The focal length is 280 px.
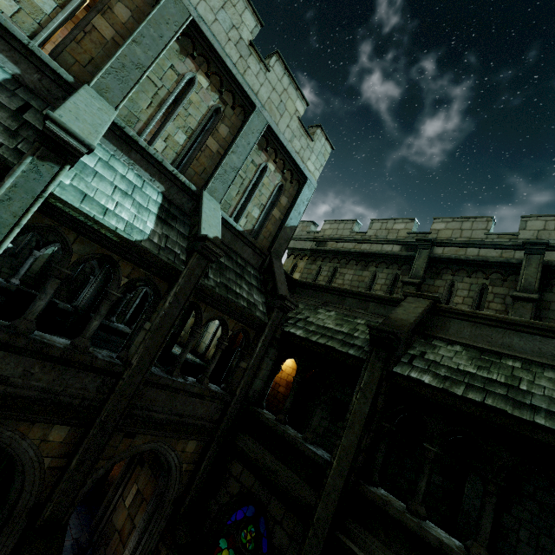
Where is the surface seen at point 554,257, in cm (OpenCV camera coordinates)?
(914, -67, 916)

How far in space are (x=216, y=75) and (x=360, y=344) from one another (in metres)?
8.52

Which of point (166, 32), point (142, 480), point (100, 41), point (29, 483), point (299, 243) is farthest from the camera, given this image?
point (299, 243)

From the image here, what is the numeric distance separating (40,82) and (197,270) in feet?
15.4

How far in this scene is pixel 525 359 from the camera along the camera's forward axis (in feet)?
19.6

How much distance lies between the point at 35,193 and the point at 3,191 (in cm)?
38

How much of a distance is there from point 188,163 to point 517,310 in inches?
430

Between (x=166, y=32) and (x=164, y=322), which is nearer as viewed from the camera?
(x=164, y=322)

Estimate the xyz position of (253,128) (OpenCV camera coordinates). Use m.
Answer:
(-0.75, -4.69, 8.76)

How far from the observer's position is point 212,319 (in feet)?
24.6

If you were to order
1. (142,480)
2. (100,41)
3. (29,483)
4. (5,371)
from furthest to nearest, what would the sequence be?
(142,480), (100,41), (29,483), (5,371)

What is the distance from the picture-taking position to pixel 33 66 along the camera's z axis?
5.32 metres

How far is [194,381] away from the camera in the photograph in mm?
7449

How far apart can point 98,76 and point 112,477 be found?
15.0 meters

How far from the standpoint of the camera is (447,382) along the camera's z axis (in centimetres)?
578

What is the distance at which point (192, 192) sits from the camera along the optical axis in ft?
25.3

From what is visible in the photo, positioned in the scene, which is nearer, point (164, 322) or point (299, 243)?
point (164, 322)

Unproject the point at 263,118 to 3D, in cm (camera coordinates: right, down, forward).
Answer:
(-46, -514, 897)

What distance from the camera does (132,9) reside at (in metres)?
6.34

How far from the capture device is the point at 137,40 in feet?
20.6

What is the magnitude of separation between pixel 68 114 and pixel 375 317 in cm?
857

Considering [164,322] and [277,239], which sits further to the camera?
[277,239]

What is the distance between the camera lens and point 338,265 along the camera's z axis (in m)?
14.7
